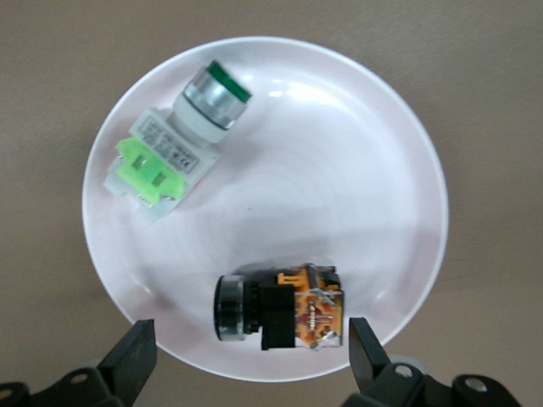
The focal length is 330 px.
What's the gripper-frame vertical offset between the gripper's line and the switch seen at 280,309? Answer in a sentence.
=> The switch seen at 280,309 is 0.5 cm up.
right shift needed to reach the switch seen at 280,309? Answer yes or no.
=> Yes
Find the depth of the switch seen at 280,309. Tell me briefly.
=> Estimated at 16.9 cm.
